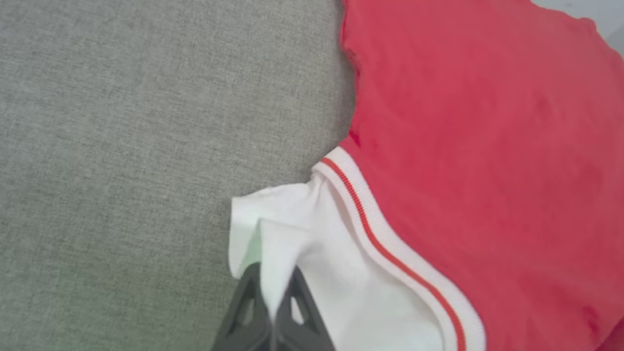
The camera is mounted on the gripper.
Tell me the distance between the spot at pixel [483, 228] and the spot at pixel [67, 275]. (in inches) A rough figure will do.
Looks like 8 inches.
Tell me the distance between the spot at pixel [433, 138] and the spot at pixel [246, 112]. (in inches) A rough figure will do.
Looks like 4 inches.
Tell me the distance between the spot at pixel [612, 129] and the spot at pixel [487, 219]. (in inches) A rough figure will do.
Looks like 7 inches.
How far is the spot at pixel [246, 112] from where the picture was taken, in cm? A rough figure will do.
Looks like 20 centimetres.
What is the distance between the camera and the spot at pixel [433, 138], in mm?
I'd say 238 millimetres.
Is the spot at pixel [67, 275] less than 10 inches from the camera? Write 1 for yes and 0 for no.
1
